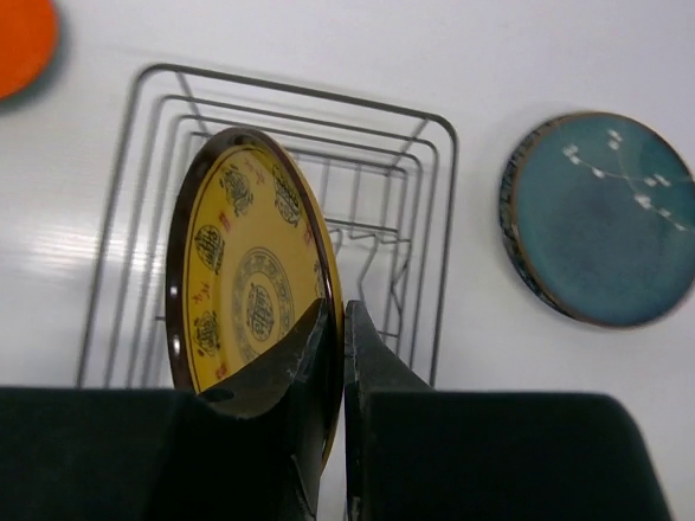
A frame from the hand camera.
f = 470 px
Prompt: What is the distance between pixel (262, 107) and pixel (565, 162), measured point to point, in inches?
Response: Around 12.2 in, point to point.

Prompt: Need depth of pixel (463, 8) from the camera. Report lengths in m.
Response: 0.503 m from the camera.

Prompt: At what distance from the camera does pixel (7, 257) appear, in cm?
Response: Maybe 41.4 cm.

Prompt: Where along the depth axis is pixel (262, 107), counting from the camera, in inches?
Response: About 18.1 in.

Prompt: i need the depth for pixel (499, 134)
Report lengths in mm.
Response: Close to 492 mm.

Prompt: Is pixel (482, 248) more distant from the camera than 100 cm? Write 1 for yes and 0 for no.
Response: 0

